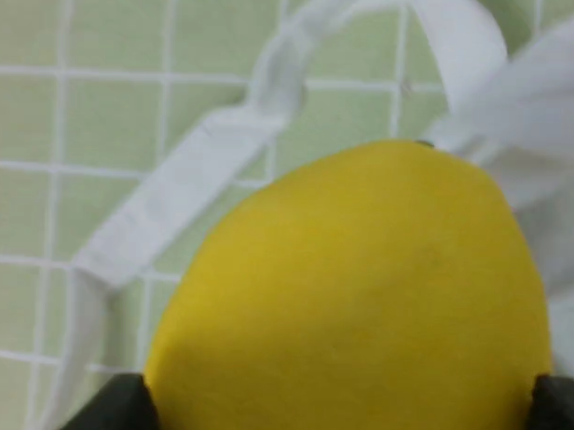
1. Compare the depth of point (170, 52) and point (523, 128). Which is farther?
point (170, 52)
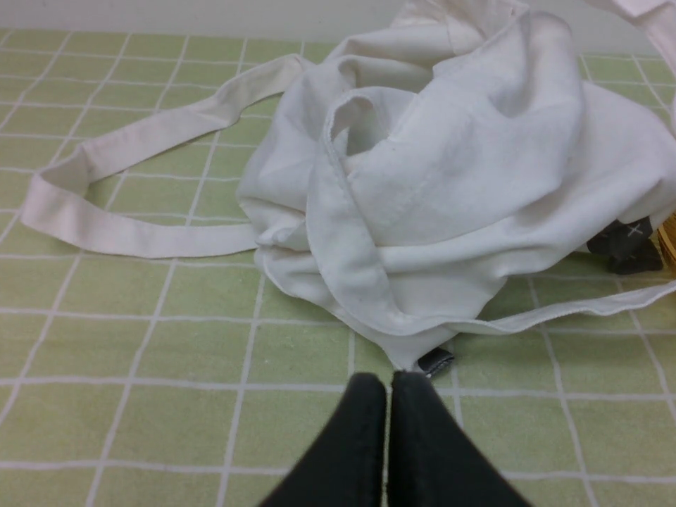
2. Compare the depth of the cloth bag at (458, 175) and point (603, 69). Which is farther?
point (603, 69)
